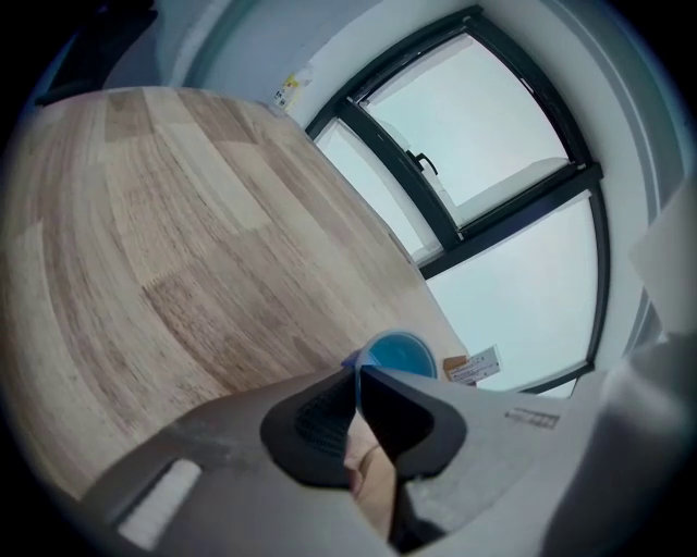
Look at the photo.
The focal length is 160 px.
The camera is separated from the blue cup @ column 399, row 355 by 13.0 cm.
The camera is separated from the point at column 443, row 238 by 69.6 cm.
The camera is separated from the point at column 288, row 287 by 16.7 cm.
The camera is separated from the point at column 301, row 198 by 25.2 cm.
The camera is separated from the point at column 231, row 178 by 16.4 cm.
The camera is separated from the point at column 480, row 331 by 90.7 cm.
